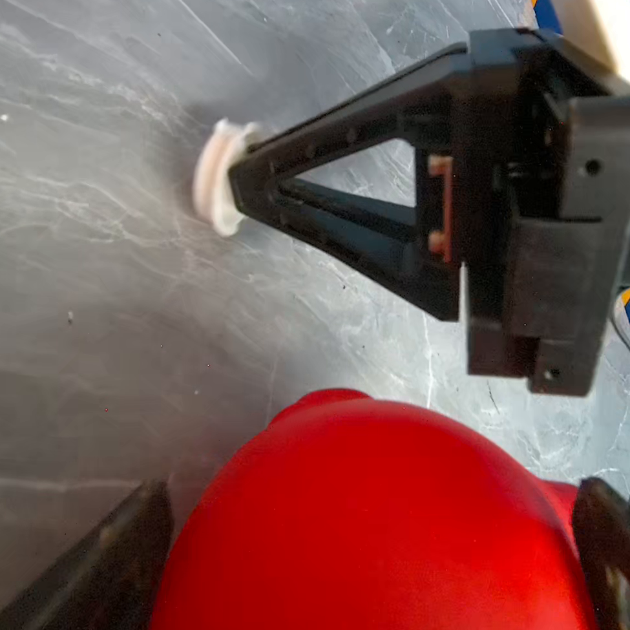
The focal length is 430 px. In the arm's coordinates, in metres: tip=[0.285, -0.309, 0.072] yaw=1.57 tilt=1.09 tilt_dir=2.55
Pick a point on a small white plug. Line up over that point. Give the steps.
Small white plug: pixel (218, 181)
Where the gripper would land: (375, 504)
Offset right in the picture ~ -0.021 m
Offset up in the picture ~ 0.087 m
Picture right, in the arm's axes = (cos(yaw), sin(yaw)) = (cos(1.57), sin(1.57)) = (0.001, 1.000)
Picture up, in the arm's axes = (-sin(yaw), cos(yaw)) = (-1.000, 0.001)
Move = offset right * picture right + offset up * picture up = -0.021 * (0.001, 1.000) + 0.087 * (-1.000, 0.001) = (-0.087, -0.021) m
Goal = tip + move = (0.285, -0.309) + (-0.087, -0.021) = (0.198, -0.330) m
Distance to move = sqrt((-0.087)**2 + (-0.021)**2) = 0.089 m
Already lined up (within 0.02 m)? 0.089 >= 0.02, so no
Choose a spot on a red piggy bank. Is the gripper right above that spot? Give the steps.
Red piggy bank: pixel (373, 550)
Where the gripper would land: (375, 504)
Offset right in the picture ~ -0.019 m
Offset up in the picture ~ -0.003 m
Picture right, in the arm's axes = (cos(yaw), sin(yaw)) = (cos(1.57), sin(1.57)) = (0.001, 1.000)
Picture up, in the arm's axes = (-sin(yaw), cos(yaw)) = (-1.000, 0.001)
Move = offset right * picture right + offset up * picture up = -0.019 * (0.001, 1.000) + (-0.003) * (-1.000, 0.001) = (0.003, -0.019) m
Goal = tip + move = (0.285, -0.309) + (0.003, -0.019) = (0.288, -0.328) m
Distance to move = sqrt(0.003**2 + (-0.019)**2) = 0.019 m
Lined up (within 0.02 m)? 0.019 < 0.02, so yes
